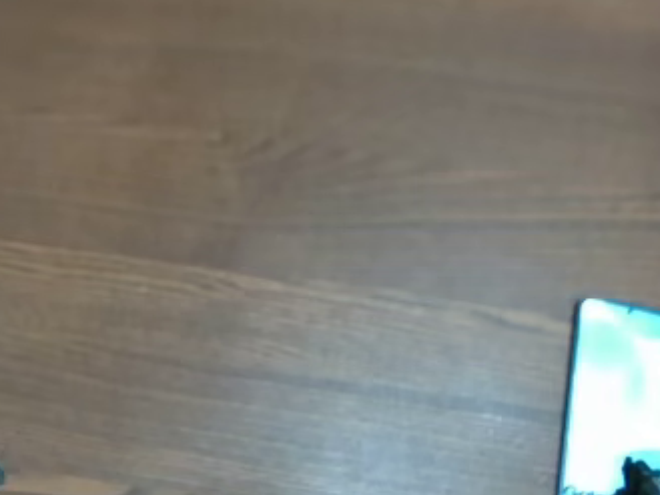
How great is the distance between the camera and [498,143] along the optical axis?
0.55 m

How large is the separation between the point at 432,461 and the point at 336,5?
0.41m

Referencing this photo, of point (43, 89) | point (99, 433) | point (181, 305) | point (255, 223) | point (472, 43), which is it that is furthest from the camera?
point (472, 43)

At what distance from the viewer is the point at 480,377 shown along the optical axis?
18.53 inches

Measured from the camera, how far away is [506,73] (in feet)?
1.92

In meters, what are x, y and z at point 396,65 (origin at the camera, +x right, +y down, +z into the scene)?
(0.057, -0.159, 0.581)

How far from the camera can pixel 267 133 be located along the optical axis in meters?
0.54

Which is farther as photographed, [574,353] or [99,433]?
[574,353]

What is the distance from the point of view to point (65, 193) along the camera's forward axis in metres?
0.51

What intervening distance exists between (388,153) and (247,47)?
160 mm

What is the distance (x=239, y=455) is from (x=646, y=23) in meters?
0.53

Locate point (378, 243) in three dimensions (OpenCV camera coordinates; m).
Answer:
(0.037, -0.003, 0.508)

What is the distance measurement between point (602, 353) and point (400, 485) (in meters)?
0.18

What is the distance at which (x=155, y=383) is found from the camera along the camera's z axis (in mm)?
454

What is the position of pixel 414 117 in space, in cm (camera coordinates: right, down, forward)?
(7.1, -11.0, 56.0)

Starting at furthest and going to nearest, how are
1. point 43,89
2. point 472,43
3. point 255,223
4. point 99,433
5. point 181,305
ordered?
1. point 472,43
2. point 43,89
3. point 255,223
4. point 181,305
5. point 99,433

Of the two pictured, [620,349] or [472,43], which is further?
[472,43]

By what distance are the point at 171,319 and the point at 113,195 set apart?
4.53 inches

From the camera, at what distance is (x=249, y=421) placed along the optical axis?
44.7 cm

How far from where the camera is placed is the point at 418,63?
583mm

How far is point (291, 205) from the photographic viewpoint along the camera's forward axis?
20.39 inches

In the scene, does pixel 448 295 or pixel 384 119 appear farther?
pixel 384 119

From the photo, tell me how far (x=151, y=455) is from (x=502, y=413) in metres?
0.25
